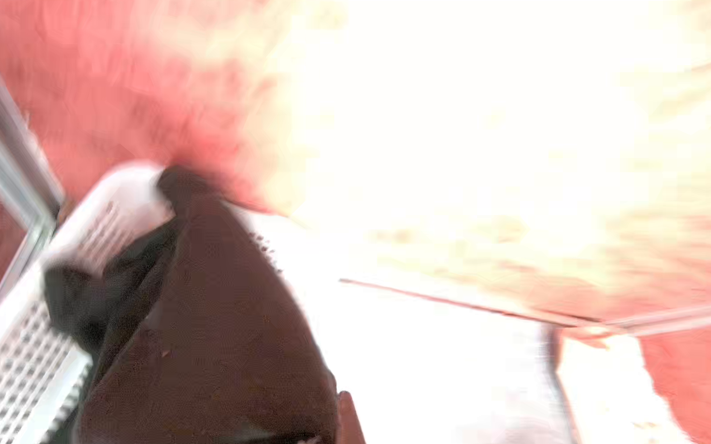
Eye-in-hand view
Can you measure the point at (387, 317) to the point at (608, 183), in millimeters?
331
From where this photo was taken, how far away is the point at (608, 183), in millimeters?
343
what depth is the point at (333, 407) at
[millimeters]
84
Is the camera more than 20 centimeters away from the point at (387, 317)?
yes
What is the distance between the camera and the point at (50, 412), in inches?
10.0
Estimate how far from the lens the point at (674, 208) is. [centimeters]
38.6
